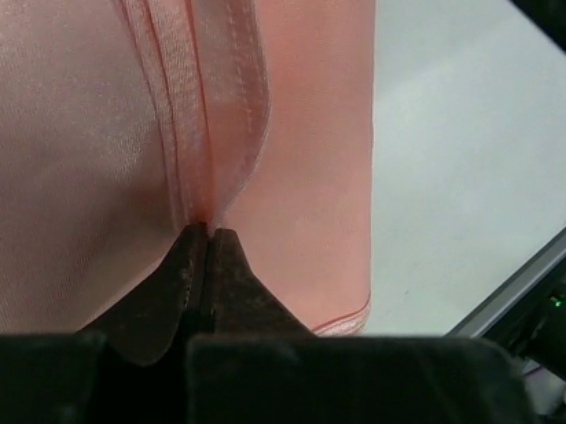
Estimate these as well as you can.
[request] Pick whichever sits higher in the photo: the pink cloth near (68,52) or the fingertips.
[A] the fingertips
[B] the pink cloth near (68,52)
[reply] B
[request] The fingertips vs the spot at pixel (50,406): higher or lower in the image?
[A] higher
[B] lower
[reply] A
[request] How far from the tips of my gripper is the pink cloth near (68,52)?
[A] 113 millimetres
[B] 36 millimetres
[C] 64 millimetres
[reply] C
